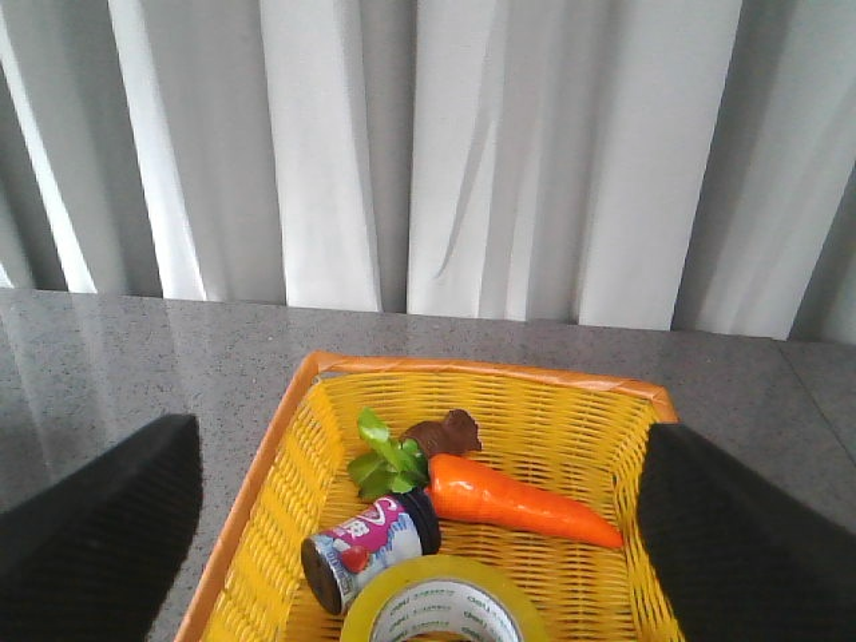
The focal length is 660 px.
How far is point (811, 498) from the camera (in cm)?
51.0
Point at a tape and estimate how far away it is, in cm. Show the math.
Position in the image: (435, 594)
Edges: (357, 598), (527, 598)
Apparent span = 527 - 357 = 170 px
Actual span ≈ 9.5 cm
Depth = focal length * actual span / apparent span = 660 * 9.5 / 170 = 36.9 cm
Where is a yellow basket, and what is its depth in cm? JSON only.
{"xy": [563, 431], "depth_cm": 51.6}
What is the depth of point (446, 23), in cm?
54.1
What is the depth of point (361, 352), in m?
0.644
